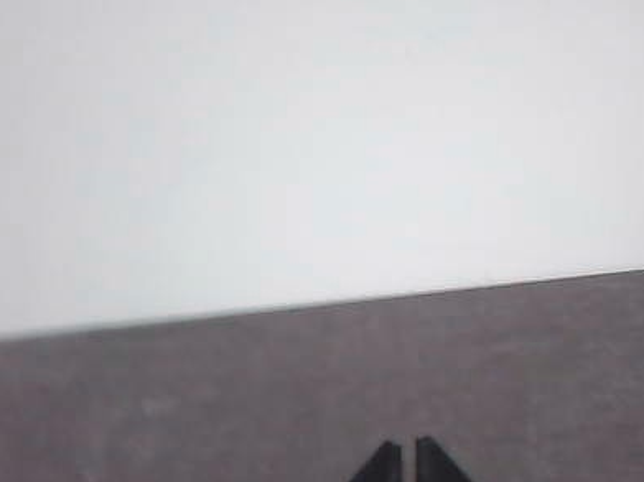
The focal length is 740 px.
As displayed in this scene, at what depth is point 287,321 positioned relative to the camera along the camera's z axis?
28.31 inches

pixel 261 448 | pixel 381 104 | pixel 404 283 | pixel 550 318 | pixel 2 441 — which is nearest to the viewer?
pixel 261 448

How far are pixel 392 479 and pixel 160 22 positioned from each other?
0.635 metres

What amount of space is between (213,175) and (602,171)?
37.2 cm

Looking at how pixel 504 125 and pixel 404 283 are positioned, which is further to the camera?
pixel 404 283

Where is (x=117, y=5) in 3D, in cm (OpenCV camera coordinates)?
(-17.2, -20.1, 67.9)

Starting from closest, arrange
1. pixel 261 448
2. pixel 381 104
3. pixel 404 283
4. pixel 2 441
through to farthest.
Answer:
1. pixel 261 448
2. pixel 2 441
3. pixel 381 104
4. pixel 404 283

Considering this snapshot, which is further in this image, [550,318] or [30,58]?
[30,58]

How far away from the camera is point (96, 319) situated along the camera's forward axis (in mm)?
763

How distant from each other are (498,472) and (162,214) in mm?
430

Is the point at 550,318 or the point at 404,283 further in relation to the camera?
the point at 404,283

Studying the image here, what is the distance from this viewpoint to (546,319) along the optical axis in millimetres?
643

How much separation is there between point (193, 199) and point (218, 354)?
15.8 centimetres

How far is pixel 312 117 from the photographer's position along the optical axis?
70.1 cm

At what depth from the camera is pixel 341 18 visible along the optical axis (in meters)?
0.675

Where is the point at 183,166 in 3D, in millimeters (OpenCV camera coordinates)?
(-127, -68, 718)

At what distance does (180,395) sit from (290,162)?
246 millimetres

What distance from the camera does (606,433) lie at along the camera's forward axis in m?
0.450

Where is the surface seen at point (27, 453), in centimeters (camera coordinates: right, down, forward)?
(-19.8, 14.4, 52.4)

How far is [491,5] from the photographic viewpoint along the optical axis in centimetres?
66.6

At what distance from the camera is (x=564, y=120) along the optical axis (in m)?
0.693

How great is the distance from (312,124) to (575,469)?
40.6 cm

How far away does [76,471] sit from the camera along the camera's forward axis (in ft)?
1.608
